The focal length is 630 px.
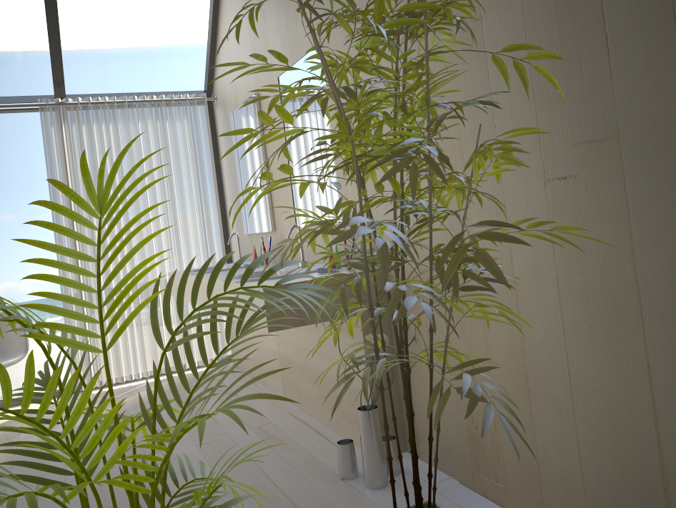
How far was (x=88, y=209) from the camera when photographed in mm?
986

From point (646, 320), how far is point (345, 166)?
2.59 feet

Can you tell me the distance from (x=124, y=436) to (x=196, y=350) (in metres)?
3.62

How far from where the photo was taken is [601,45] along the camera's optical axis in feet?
4.85

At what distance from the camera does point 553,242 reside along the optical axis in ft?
4.44

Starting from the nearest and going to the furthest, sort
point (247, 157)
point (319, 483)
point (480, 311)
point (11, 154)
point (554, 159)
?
point (480, 311)
point (554, 159)
point (319, 483)
point (247, 157)
point (11, 154)

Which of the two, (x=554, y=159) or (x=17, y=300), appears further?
(x=17, y=300)

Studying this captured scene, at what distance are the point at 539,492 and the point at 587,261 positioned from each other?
2.50 feet

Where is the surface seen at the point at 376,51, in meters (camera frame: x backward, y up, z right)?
(-1.32, 0.43, 0.08)

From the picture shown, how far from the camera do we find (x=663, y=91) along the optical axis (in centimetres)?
135

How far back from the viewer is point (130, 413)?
12.7 ft

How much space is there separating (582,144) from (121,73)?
14351mm

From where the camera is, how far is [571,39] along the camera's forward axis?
1.56 m

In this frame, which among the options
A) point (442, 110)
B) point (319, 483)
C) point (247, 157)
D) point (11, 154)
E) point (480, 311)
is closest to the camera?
point (480, 311)

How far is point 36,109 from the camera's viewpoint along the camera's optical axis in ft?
14.7

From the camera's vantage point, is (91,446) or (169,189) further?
(169,189)

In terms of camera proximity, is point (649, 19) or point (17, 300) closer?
point (649, 19)

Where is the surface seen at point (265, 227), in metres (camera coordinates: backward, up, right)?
(-4.04, 0.17, -0.46)

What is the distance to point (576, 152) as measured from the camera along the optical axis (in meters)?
1.60

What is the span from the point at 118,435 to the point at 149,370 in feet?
12.4

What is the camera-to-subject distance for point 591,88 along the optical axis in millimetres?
1527

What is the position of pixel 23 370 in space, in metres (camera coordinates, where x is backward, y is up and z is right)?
(-13.71, -2.49, -6.72)

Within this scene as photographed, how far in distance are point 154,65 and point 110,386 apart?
47.7 feet
